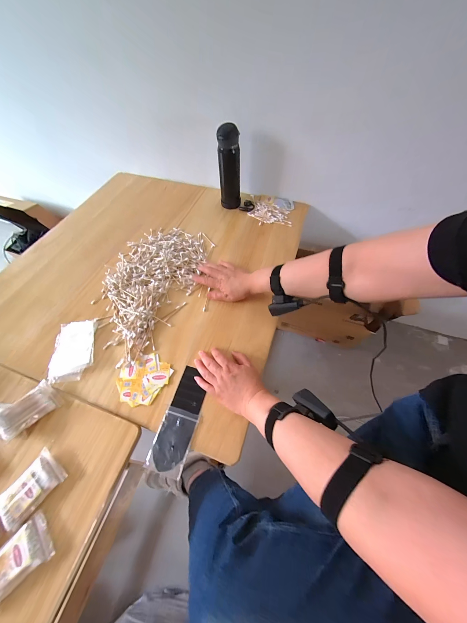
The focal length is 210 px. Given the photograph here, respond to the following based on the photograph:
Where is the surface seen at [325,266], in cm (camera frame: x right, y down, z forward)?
(16.2, -7.9, 37.6)

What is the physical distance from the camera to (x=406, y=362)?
1.011 m

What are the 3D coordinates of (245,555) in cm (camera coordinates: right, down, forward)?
(1.4, 29.0, 25.5)

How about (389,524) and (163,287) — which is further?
(163,287)

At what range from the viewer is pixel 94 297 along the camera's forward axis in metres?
0.565

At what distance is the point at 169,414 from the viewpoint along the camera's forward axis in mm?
409

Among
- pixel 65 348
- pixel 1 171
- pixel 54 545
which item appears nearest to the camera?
pixel 54 545

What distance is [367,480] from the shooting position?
190mm

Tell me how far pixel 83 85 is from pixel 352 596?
131.8 centimetres

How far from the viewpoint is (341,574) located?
0.232m

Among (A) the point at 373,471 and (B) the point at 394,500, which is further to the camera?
(A) the point at 373,471

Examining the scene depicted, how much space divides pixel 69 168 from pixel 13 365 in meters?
1.095

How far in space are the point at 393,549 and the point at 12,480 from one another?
0.536 m

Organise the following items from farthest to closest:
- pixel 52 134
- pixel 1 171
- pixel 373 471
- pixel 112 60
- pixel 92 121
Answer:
pixel 1 171 → pixel 52 134 → pixel 92 121 → pixel 112 60 → pixel 373 471

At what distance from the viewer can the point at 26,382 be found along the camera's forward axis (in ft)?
1.483

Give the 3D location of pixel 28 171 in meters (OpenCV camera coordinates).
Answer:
(-1.054, -0.722, 1.103)

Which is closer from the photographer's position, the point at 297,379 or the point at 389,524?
the point at 389,524

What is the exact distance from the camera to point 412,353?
3.390 ft

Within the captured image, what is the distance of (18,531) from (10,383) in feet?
0.872

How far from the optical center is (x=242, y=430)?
1.287 feet

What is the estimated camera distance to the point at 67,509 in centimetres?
33.7

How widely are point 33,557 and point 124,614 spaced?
22.08 inches

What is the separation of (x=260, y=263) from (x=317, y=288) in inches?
10.20
